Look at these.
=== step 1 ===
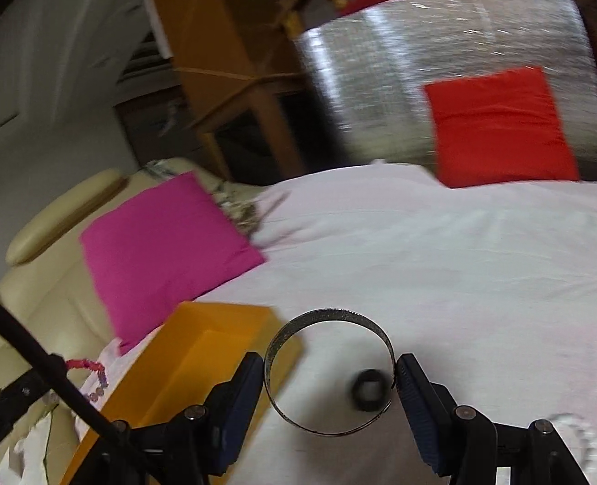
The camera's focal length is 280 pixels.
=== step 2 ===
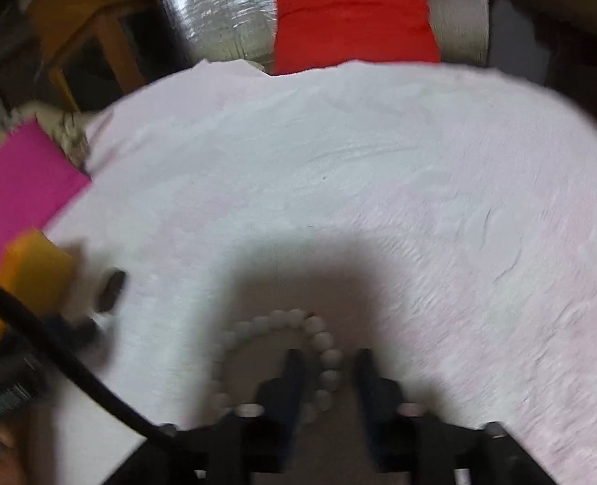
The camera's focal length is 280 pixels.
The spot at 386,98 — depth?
30.0 centimeters
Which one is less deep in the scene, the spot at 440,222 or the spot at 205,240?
the spot at 440,222
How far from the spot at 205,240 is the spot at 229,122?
23.7 centimeters
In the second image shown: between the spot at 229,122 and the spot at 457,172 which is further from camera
the spot at 229,122
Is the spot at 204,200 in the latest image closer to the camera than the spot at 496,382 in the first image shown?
no
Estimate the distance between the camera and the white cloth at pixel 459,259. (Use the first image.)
31.9 centimeters
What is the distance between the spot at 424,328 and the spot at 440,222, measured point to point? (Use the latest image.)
7.1 centimeters
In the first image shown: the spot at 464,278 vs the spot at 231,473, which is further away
the spot at 464,278
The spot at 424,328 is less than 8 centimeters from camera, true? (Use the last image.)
no
